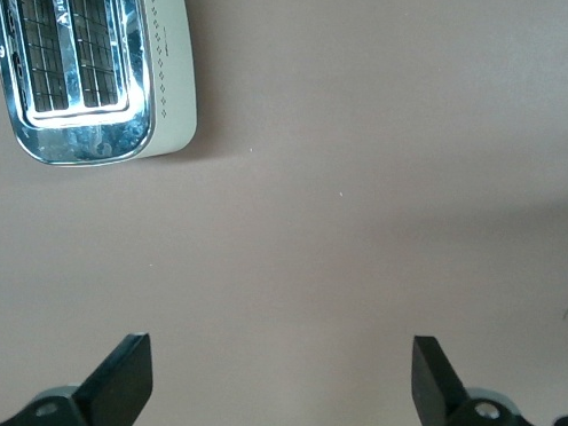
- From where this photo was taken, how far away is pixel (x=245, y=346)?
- about 67.6 cm
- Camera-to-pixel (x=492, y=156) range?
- about 59.1 cm
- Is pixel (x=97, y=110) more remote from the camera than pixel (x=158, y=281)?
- no
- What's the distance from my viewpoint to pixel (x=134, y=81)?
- about 44.6 cm
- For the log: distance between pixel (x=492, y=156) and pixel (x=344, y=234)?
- about 23.2 cm
